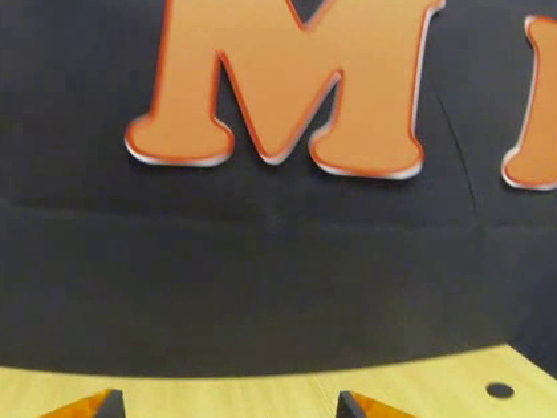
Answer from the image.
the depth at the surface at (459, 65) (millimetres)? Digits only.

548

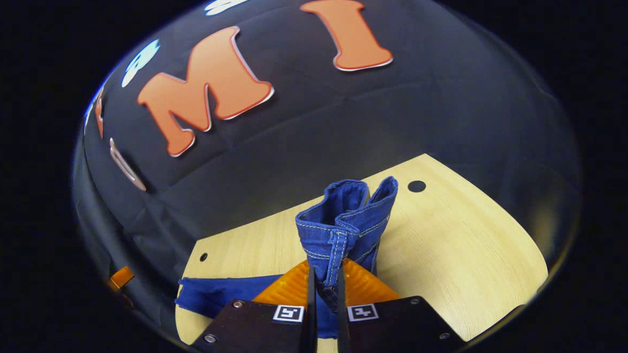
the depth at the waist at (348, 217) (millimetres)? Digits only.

119

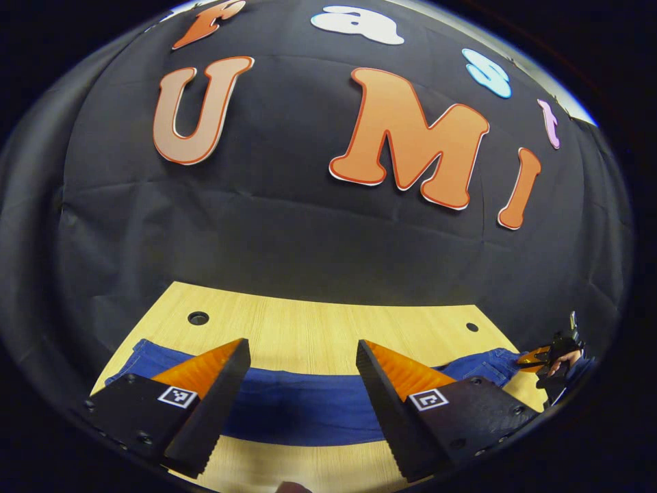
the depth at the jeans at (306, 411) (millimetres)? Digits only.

303

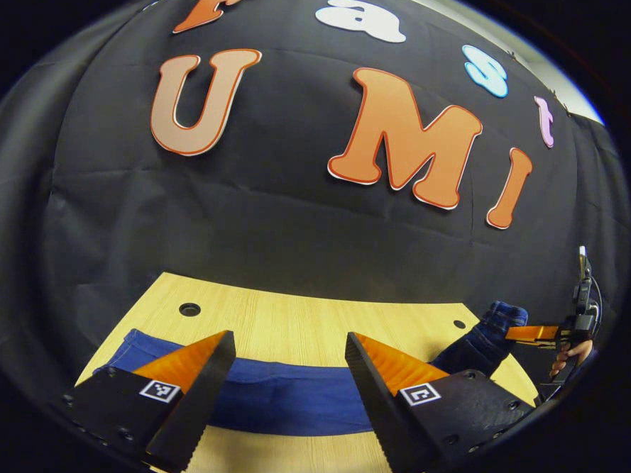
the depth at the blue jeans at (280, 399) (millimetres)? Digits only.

323

